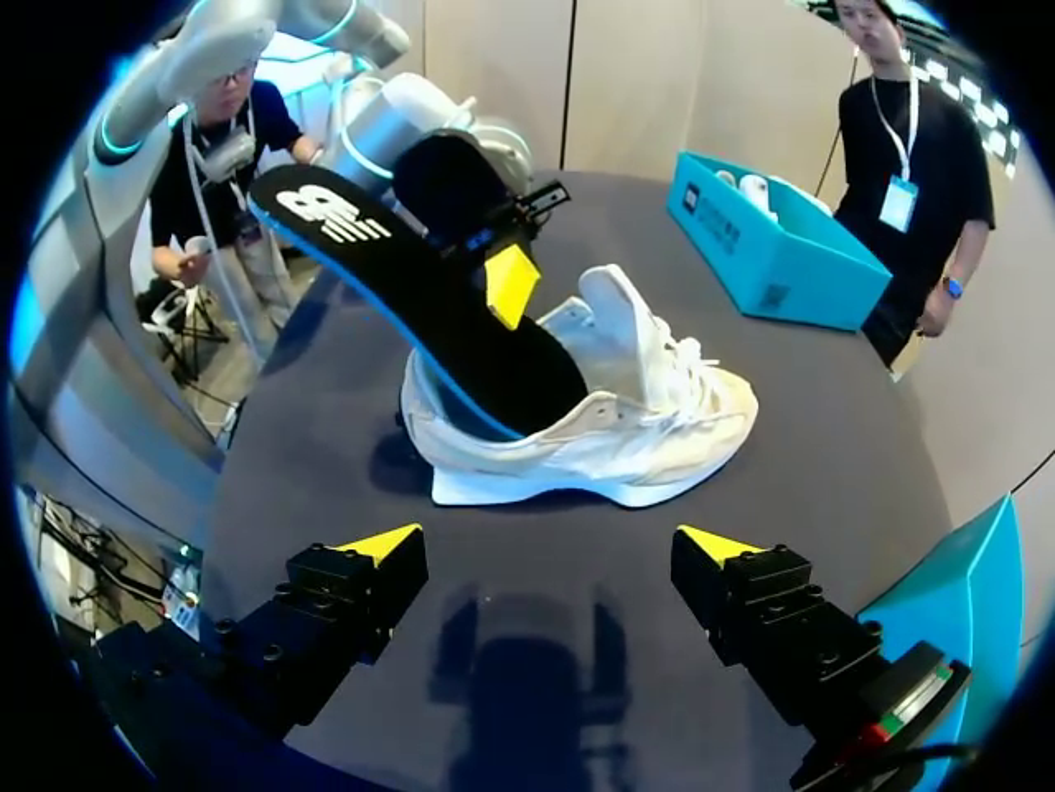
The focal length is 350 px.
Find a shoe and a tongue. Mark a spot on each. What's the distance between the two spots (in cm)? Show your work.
Shoe: pixel (665, 416), depth ~ 20.2 cm
Tongue: pixel (620, 312), depth ~ 19.0 cm
Gap in the image plane ~ 6.6 cm
Depth gap = 20.2 - 19.0 = 1.2 cm
Distance = sqrt(gap in the image plane**2 + depth gap**2) = sqrt(6.6**2 + 1.2**2) = 6.7 cm
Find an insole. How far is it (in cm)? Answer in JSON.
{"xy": [515, 378], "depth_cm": 17.7}
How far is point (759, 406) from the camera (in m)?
0.331
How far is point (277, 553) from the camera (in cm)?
21.1
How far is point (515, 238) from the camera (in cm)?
19.3
